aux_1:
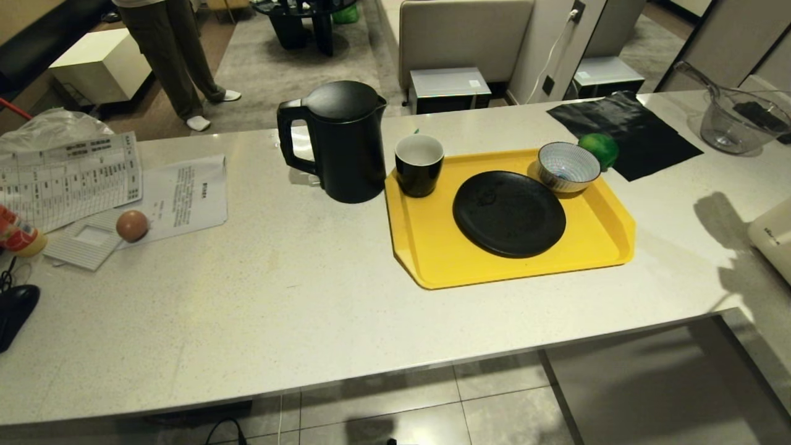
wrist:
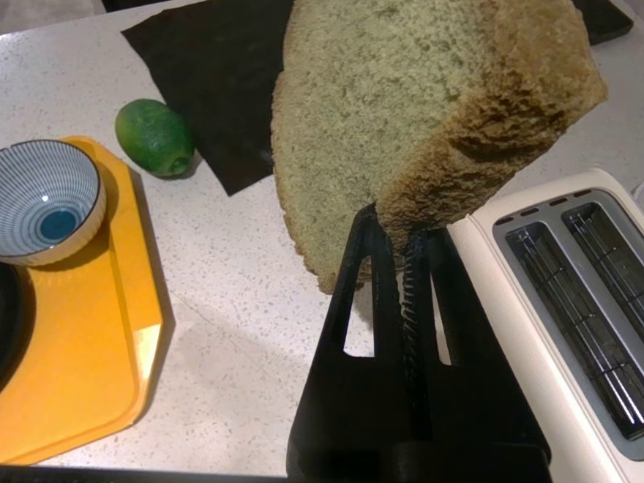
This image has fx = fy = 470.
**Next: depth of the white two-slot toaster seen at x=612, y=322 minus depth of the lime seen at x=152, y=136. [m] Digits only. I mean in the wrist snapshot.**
-0.175

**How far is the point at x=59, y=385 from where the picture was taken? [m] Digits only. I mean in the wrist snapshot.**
0.388

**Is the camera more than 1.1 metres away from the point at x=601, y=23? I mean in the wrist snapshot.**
no

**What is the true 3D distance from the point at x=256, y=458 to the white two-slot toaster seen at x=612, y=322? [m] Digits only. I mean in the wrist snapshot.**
0.266

